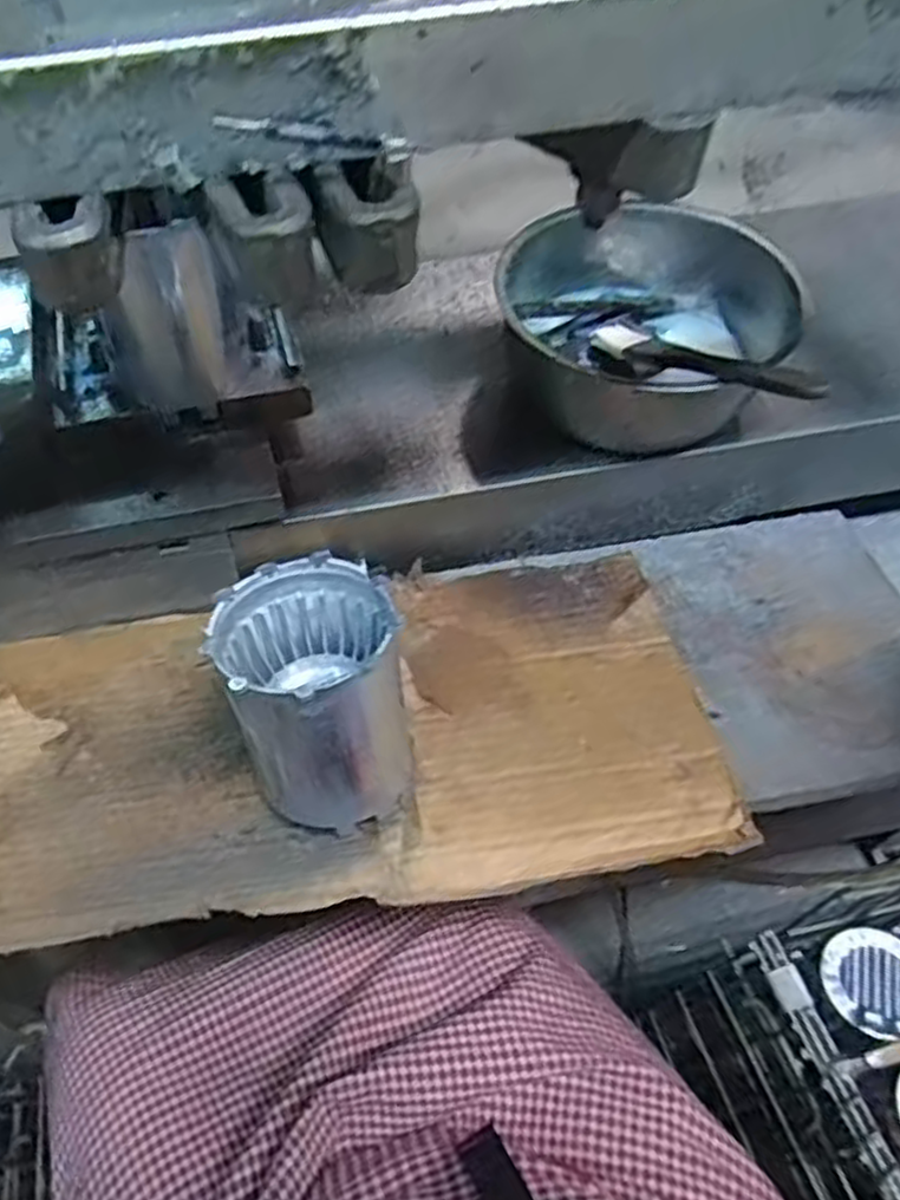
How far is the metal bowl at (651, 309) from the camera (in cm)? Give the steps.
Opposite edges: (498, 307), (808, 307)
Physical size ~ 21.0 cm
Size in pixels = 808 - 498 = 310 px
Focal length ~ 850 px
Distance = focal length * physical size / size in pixels = 850 * 21.0 / 310 = 57.6 cm
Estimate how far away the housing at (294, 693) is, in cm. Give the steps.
Opposite edges: (316, 553), (316, 832)
Physical size ~ 15.2 cm
Size in pixels = 832 - 553 = 279 px
Distance = focal length * physical size / size in pixels = 850 * 15.2 / 279 = 46.3 cm
